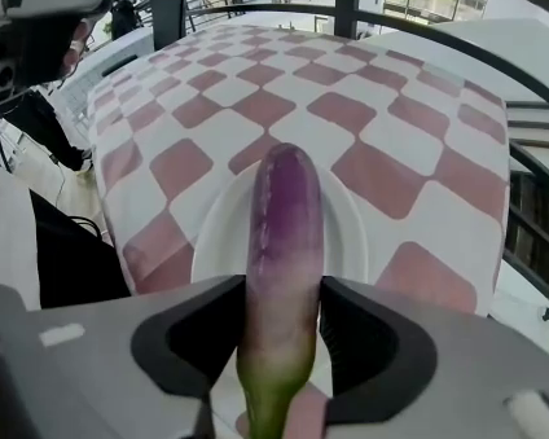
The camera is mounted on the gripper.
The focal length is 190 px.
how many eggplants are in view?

There is one eggplant.

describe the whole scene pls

A wrist-view shot looks past black gripper fingers holding a purple and green eggplant above a white plate. The table under it has a pink-red and white checked covering. Dark curved rails run behind the table, and someone in dark pants is partly visible on the left.

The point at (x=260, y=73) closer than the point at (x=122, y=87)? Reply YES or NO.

YES

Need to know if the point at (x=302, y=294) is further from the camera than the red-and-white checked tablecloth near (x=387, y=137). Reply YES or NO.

NO

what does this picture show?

A gripper holds a purple eggplant with a green end over a white plate on a table with a checked cloth.

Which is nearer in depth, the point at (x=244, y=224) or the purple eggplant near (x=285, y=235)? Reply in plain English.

It looks like the purple eggplant near (x=285, y=235) is nearer.

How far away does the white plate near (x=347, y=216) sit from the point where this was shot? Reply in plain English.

The camera is 15.3 cm from the white plate near (x=347, y=216).

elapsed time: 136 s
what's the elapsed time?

The elapsed time is 136 s.

